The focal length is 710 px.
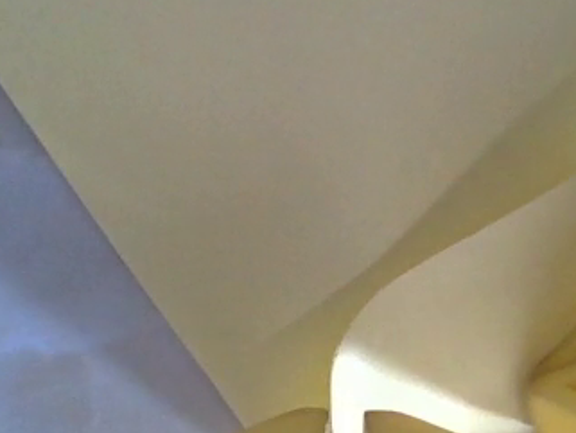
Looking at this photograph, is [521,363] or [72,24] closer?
[72,24]

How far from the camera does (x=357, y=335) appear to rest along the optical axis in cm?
11.4

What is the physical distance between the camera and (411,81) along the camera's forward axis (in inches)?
4.39

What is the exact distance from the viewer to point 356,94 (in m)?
0.109

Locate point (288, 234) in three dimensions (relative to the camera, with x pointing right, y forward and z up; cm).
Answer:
(0.0, 10.9, -0.3)

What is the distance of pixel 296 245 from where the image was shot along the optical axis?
11.0cm

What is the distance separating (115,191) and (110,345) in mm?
22

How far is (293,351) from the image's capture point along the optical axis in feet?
0.366

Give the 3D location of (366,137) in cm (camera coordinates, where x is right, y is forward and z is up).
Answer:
(1.3, 11.0, 1.2)

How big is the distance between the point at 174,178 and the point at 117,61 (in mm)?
18

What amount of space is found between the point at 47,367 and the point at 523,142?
0.271 feet

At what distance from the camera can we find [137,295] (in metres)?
0.104

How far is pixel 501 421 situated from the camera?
12.1 cm

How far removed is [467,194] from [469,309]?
1.9 centimetres

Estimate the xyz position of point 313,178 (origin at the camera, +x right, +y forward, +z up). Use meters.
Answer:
(0.004, 0.109, 0.006)

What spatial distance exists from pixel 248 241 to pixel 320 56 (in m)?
0.030

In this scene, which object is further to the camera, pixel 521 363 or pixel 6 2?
pixel 521 363

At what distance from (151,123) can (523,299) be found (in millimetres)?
68

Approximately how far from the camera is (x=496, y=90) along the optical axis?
4.54 inches

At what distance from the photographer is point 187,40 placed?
0.334 feet
